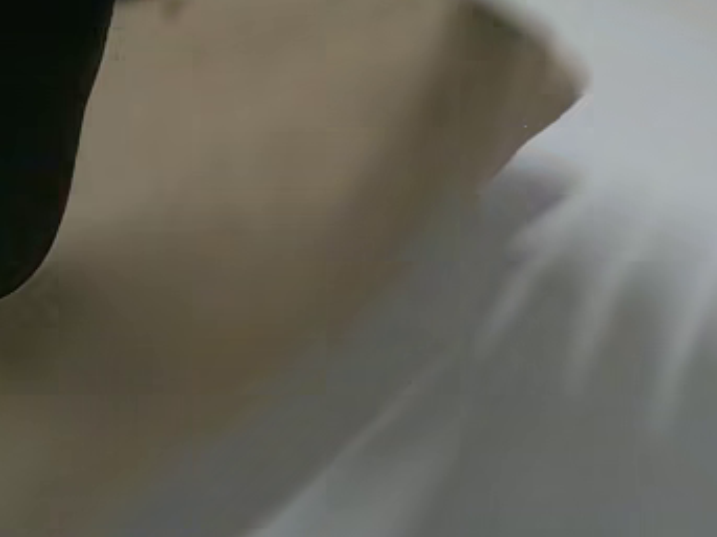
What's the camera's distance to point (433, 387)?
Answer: Roughly 204 millimeters from the viewpoint.
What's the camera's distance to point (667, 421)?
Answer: Roughly 203 millimeters from the viewpoint.
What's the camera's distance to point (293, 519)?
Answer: Roughly 173 millimeters from the viewpoint.
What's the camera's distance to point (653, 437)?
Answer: Roughly 198 millimeters from the viewpoint.
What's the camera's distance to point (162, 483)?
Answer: Roughly 176 millimeters from the viewpoint.
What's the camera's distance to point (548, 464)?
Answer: Roughly 189 millimeters from the viewpoint.
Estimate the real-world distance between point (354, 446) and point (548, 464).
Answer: I get 45 millimeters.
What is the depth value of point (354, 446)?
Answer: About 188 millimeters from the camera.
